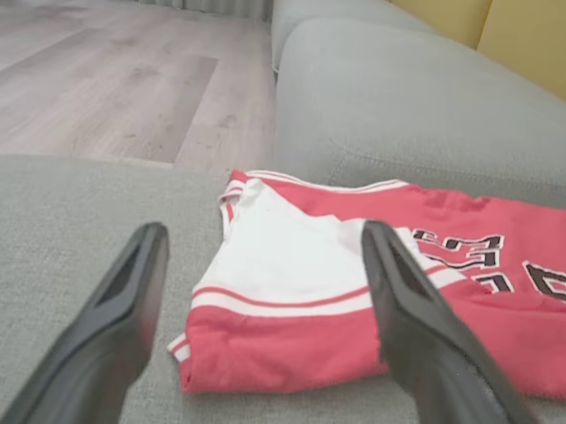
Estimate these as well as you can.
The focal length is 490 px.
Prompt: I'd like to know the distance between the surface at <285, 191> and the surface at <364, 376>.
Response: 190 mm

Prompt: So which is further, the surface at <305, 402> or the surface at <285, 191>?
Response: the surface at <285, 191>

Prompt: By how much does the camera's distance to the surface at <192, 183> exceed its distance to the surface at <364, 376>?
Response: 181 mm

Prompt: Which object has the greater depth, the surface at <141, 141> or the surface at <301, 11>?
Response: the surface at <301, 11>

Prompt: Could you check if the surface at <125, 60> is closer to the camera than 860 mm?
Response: nope

